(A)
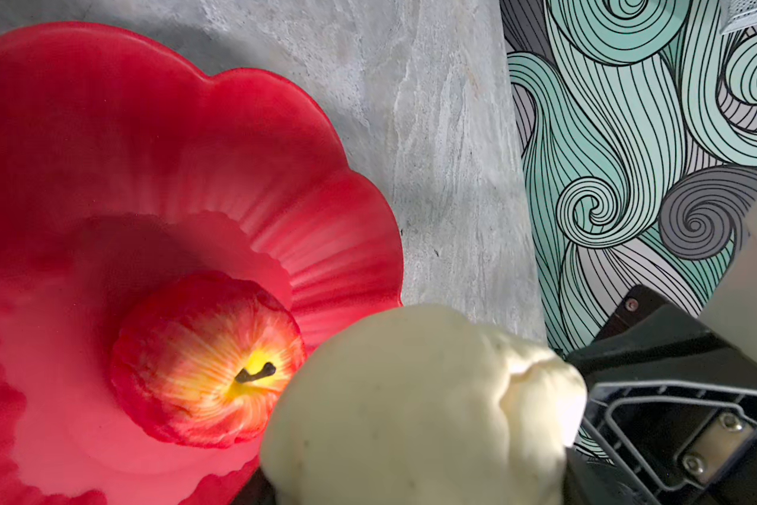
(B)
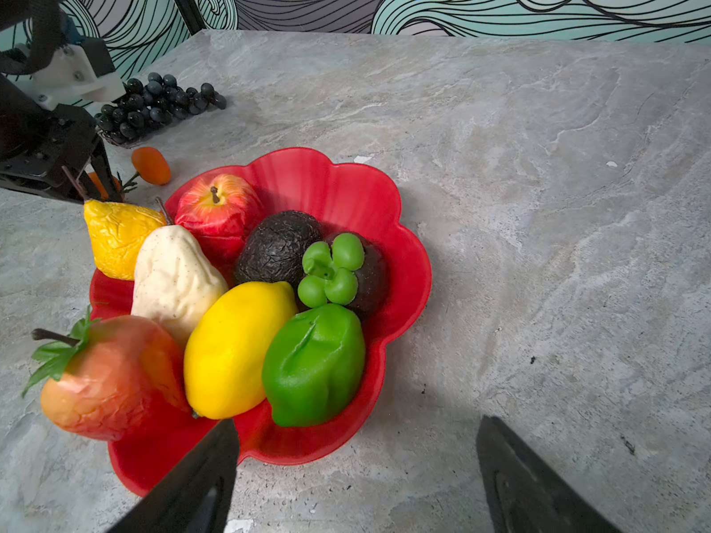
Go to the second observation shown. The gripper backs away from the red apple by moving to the right.
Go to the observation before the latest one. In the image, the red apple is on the left.
